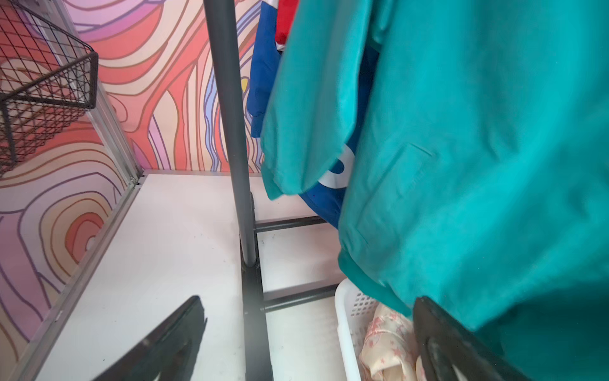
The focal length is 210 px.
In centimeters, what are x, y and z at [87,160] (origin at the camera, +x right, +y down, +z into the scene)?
(-46.6, -5.4, 45.3)

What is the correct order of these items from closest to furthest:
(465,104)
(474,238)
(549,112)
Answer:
(549,112) < (465,104) < (474,238)

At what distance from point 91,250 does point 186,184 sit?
0.221 meters

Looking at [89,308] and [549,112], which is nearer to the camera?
[549,112]

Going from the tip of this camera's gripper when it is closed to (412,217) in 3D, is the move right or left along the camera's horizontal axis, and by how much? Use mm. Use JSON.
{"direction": "right", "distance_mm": 86}

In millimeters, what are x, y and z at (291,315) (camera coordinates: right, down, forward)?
(-26, 220, 390)

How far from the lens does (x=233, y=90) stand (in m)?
0.185

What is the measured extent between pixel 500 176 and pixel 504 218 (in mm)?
39

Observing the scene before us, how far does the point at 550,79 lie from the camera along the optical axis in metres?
0.107

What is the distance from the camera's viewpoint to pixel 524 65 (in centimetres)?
11.1

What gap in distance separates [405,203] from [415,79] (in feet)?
0.278

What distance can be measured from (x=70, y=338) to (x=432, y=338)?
50.6 centimetres

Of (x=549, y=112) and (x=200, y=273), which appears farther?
(x=200, y=273)

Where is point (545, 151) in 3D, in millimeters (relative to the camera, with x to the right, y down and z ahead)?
(140, -20, 124)

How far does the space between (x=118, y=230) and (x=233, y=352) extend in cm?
34.6

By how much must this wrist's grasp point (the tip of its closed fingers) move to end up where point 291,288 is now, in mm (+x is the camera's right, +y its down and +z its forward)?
(-27, 137, 327)

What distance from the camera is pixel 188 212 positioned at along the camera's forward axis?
511mm

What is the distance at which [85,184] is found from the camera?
44.9cm

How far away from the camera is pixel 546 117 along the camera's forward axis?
0.114 meters

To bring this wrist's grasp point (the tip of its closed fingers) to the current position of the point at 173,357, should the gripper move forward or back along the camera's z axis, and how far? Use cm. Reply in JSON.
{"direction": "back", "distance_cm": 1.9}

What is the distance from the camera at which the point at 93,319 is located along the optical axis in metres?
0.347

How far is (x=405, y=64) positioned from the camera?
0.138m

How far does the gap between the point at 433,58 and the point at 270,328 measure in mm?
415

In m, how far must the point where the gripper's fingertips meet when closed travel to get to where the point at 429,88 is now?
0.146

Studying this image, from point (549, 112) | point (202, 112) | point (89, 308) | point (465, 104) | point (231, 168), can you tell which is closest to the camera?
point (549, 112)

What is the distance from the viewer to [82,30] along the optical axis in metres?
0.390

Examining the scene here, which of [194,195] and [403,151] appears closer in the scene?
[403,151]
